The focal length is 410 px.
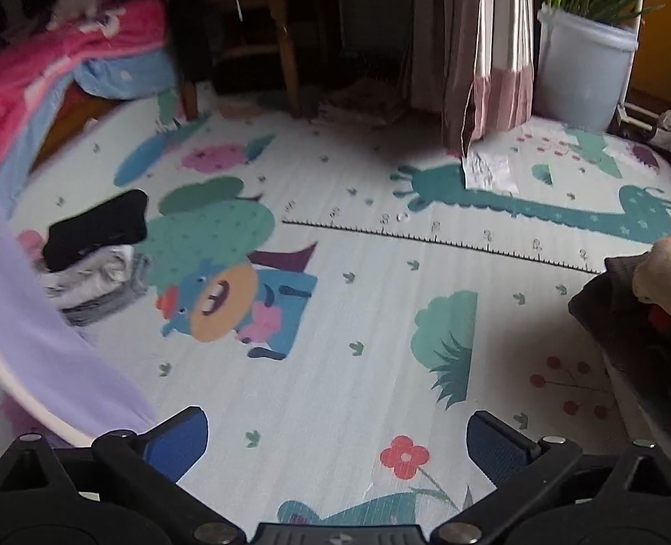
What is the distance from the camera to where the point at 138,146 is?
1.067 m

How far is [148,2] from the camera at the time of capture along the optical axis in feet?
3.000

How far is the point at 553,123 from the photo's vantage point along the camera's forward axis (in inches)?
42.91

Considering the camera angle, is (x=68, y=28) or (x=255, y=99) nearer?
(x=68, y=28)

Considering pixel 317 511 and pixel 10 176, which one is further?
pixel 10 176

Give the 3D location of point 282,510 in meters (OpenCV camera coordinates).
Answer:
(-0.064, 0.281, 0.431)

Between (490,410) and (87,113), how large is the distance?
108.4cm

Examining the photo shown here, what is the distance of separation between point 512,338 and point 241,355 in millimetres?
407

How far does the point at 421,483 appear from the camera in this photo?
444 millimetres

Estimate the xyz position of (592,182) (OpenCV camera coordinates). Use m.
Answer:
(0.627, -0.235, 0.860)

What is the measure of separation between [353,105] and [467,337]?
2.566 feet

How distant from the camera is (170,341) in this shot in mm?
622

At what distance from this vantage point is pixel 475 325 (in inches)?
23.72

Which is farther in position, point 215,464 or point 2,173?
point 2,173

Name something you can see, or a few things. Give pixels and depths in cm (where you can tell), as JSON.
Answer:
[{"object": "white bucket", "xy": [584, 66], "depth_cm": 94.0}, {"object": "lilac garment", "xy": [37, 329]}]

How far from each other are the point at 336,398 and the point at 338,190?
474mm

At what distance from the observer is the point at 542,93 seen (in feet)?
3.569

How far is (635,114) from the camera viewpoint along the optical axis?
1073mm
